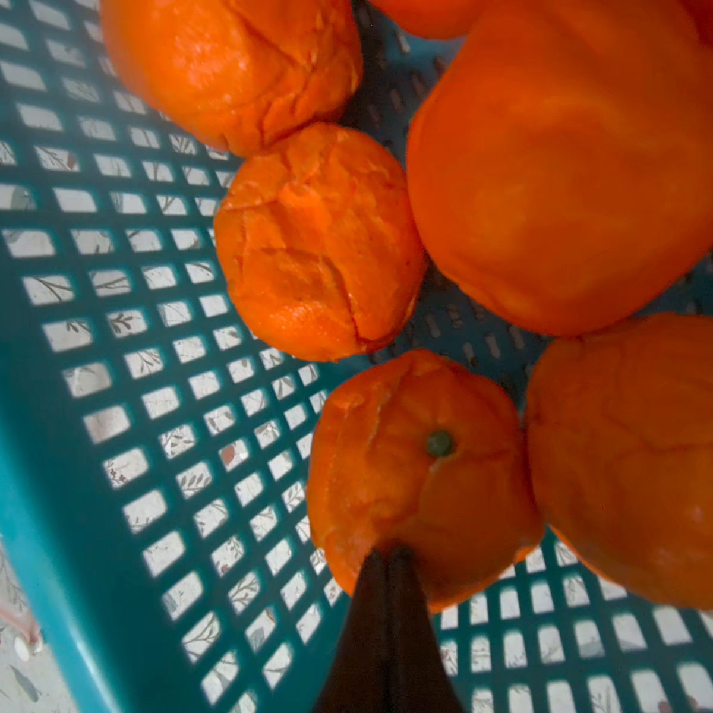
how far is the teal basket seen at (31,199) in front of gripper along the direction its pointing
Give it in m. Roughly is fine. I'd say 0.04 m.
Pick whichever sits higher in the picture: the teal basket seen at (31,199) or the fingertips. The teal basket seen at (31,199) is higher in the picture.
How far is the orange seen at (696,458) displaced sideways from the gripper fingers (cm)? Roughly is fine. About 6 cm right.
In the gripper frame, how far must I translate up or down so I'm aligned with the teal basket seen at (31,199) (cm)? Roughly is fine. Move 8 cm up.
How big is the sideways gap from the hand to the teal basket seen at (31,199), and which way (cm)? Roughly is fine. 9 cm left, roughly.
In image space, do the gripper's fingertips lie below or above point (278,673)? In the frame, the gripper's fingertips are above point (278,673).
